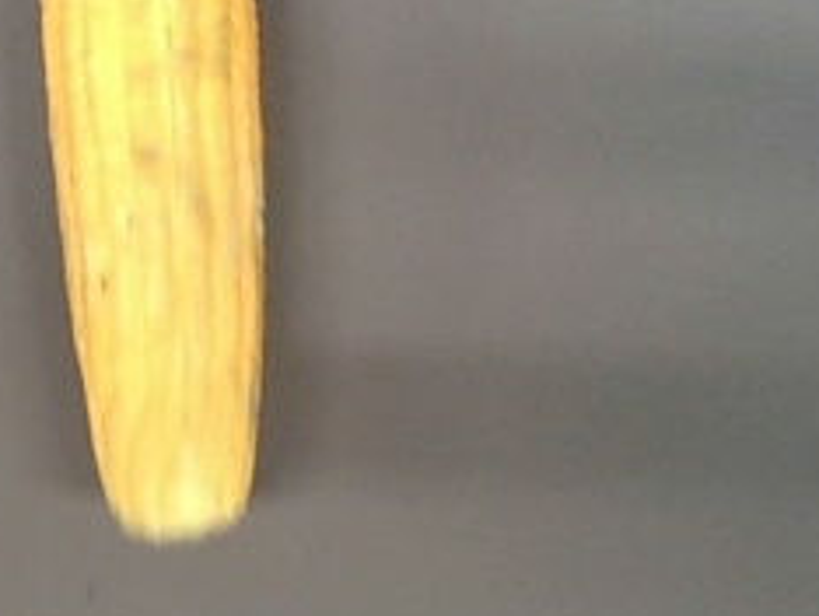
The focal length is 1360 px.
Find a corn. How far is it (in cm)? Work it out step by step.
Pixel: (162, 225)
Edge pixels: (57, 233), (263, 220)
Size in pixels = sqrt((263 - 57)**2 + (233 - 220)**2) = 206 px
Actual size ~ 5.0 cm
Depth = focal length * actual size / size in pixels = 1360 * 5.0 / 206 = 33.0 cm
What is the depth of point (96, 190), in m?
0.318
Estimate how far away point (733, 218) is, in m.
0.360
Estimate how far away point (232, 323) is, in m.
0.328
